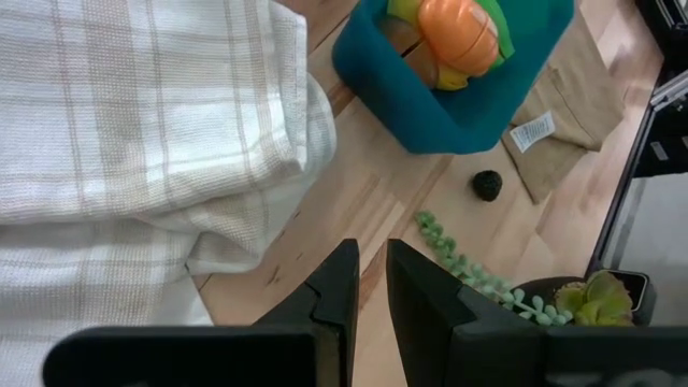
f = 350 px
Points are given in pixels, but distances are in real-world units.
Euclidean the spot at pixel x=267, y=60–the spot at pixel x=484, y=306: 0.184 m.
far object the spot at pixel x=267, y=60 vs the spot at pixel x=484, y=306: The spot at pixel x=267, y=60.
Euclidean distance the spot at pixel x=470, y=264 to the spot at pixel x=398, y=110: 0.142 m.
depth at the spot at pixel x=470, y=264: 0.288 m.
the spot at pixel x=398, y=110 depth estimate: 0.241 m.
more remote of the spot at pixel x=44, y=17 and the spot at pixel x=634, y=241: The spot at pixel x=634, y=241.
